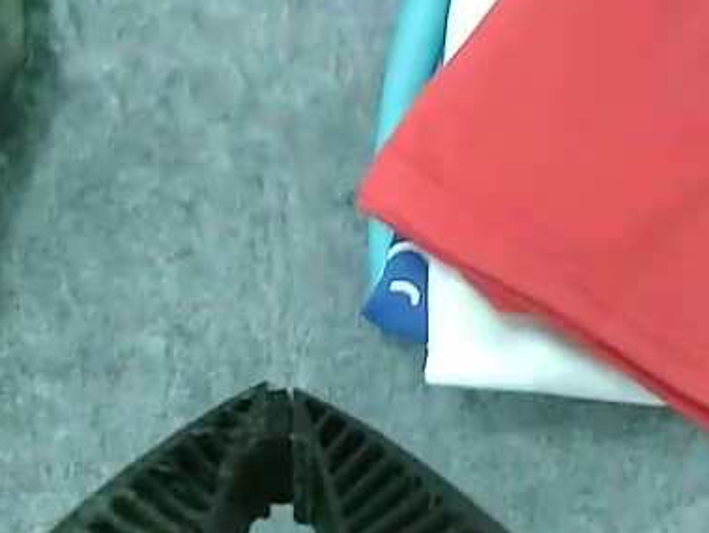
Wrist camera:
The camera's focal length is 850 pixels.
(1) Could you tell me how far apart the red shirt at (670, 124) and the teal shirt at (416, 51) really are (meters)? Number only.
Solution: 0.091
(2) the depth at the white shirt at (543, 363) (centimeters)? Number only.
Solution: 27.7
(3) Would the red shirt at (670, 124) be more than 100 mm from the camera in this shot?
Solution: yes
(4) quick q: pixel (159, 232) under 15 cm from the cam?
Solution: no
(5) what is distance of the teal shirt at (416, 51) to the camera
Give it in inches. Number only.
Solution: 12.1
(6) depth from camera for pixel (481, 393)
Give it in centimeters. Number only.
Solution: 31.5
